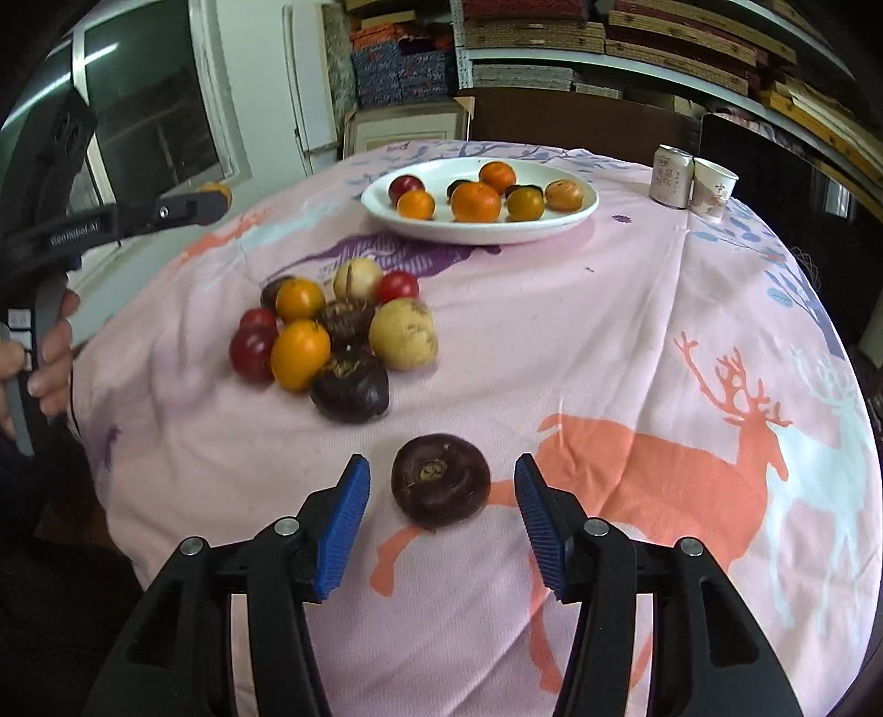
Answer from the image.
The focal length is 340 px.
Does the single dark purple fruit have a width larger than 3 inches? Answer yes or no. no
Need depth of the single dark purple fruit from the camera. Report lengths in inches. 4.9 inches
